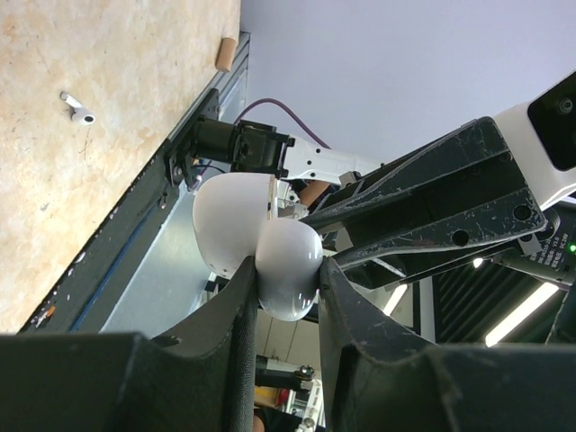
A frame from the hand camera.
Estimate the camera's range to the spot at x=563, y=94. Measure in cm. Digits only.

19.2

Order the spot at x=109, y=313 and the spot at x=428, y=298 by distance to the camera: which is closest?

spot at x=109, y=313

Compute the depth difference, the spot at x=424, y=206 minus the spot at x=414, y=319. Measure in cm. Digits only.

-449.7

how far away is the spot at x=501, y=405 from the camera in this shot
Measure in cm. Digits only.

3.1

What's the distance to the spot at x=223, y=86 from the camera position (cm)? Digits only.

72.0

